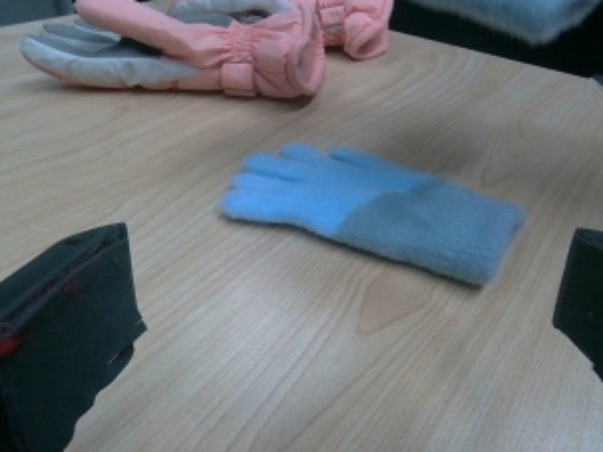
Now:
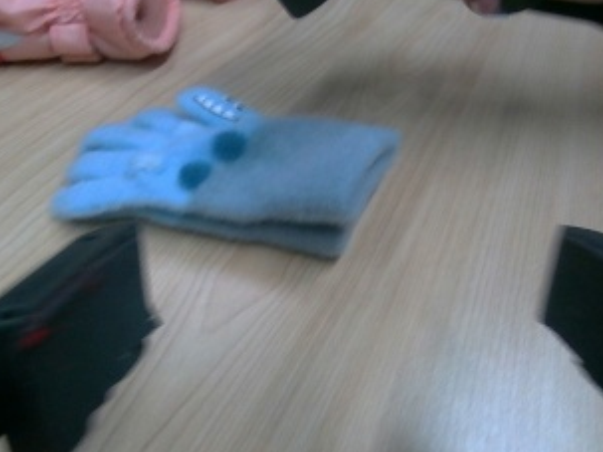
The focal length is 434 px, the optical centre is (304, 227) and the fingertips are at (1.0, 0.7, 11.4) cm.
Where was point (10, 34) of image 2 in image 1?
[190, 67]
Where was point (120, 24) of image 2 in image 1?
[284, 67]
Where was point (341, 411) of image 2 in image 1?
[496, 427]
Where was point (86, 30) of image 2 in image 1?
[252, 70]
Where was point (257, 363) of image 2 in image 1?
[411, 369]
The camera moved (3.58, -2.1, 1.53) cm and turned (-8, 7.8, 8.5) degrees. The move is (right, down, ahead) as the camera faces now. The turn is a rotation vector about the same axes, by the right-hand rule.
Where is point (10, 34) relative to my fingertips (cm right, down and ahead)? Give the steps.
In image 1: (190, 67)
Lens distortion: small
Corrected for the turn = (190, 67) rotated by (8, -7.8, -8.5) degrees = (84, 9)
Parallax in x = 84 - 10 = 74 px
Pixels from centre = 84 - 304 = -220 px
Depth = (focal length * move right - pixels from centre * move ahead) / parallax = (434 * 3.58 - (-220) * 1.53) / 74 = (1553.72 - (-336.6)) / 74 = 1890.32 / 74 = 25.5 cm
Right of the camera: about -17.5 cm
Down from the camera: about -11.5 cm
From the fingertips = (right, down, depth) - fingertips = (-17.5, -11.5, 25.5) - (1.0, 0.7, 11.4) = (-18.5, -12.2, 14.1) cm
Between the fingers? no
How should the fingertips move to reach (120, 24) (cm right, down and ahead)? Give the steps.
In image 1: (284, 67)
Lens distortion: small
Corrected for the turn = (284, 67) rotated by (8, -7.8, -8.5) degrees = (190, 0)
Parallax in x = 190 - 120 = 70 px
Pixels from centre = 190 - 304 = -114 px
Depth = (focal length * move right - pixels from centre * move ahead) / parallax = (434 * 3.58 - (-114) * 1.53) / 70 = (1553.72 - (-174.42)) / 70 = 1728.14 / 70 = 24.7 cm
Right of the camera: about -10.6 cm
Down from the camera: about -11.6 cm
From the fingertips = (right, down, depth) - fingertips = (-10.6, -11.6, 24.7) - (1.0, 0.7, 11.4) = (-11.6, -12.3, 13.3) cm
Between the fingers? no
